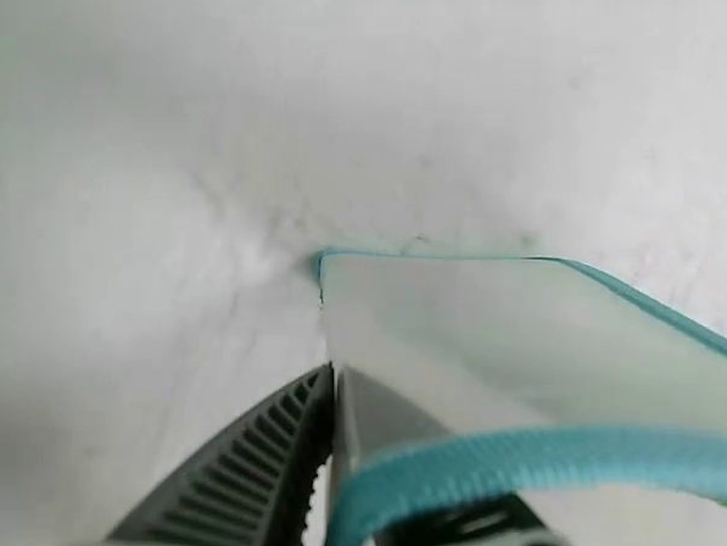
Q1. What's the camera depth reading for pixel x=361, y=216? (in centimetres)
A1. approximately 26.6 cm

Q2. What's the z-distance of pixel x=642, y=101 from the camera? (in centimetres)
A2. approximately 26.6 cm

Q3. What's the camera's distance to pixel x=116, y=46? (in centimetres)
A3. approximately 25.3 cm

Q4. How far is pixel x=90, y=507 from where the picture was taken? (in centimetres)
A4. approximately 27.7 cm

